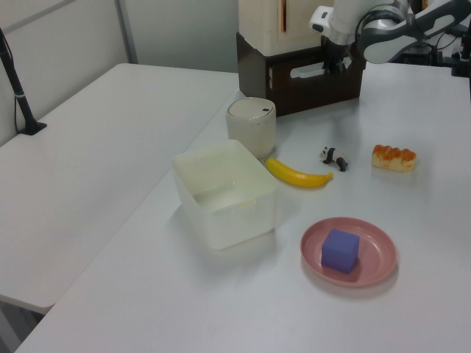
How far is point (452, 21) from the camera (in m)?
0.941
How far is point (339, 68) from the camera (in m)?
1.264
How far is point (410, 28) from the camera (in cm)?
97.6
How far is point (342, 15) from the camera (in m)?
1.087
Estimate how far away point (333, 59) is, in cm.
126.9
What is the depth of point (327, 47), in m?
1.226
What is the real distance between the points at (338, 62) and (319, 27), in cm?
13.0
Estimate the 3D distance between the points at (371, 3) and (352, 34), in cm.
10.5
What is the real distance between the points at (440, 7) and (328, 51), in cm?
35.0
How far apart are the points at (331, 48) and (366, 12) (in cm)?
15.7
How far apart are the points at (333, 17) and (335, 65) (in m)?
0.204
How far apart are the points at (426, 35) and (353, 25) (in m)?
0.193
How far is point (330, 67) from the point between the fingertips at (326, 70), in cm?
5.4
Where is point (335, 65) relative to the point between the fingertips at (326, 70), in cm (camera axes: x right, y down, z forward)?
1.5, -0.2, -5.5
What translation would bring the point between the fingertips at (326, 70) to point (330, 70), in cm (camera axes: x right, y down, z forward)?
0.0, 1.7, -6.2
